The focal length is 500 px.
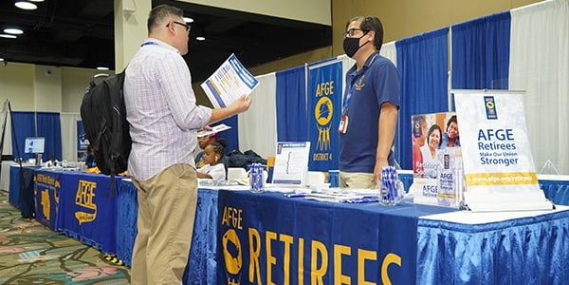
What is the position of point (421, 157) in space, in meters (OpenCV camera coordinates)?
(0.40, 0.04, 1.46)

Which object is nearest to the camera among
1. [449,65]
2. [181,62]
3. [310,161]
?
[181,62]

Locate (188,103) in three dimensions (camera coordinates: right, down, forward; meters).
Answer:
(-0.31, -0.13, 1.60)

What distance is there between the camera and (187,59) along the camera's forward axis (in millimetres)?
10586

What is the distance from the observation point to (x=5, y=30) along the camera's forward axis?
8422mm

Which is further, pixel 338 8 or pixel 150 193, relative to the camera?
pixel 338 8

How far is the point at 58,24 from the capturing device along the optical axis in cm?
732

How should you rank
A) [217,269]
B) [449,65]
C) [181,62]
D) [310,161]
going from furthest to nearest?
[310,161], [449,65], [217,269], [181,62]

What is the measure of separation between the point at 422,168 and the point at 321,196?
33cm

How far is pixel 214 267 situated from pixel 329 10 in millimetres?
5503

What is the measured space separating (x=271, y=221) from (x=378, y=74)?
0.68 metres

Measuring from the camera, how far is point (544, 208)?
1.28 metres

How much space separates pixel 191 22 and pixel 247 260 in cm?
606

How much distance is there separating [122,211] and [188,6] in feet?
10.6

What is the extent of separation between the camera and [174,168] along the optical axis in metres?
1.66

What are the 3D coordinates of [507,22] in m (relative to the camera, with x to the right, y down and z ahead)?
(1.85, -0.99, 4.10)

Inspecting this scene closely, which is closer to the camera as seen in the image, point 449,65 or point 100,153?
point 100,153

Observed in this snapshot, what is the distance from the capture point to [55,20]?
7.16 m

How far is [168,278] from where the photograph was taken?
1.64m

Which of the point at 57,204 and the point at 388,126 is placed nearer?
the point at 388,126

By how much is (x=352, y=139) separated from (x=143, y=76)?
82 cm

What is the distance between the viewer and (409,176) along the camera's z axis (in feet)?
11.5

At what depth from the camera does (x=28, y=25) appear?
25.2 ft
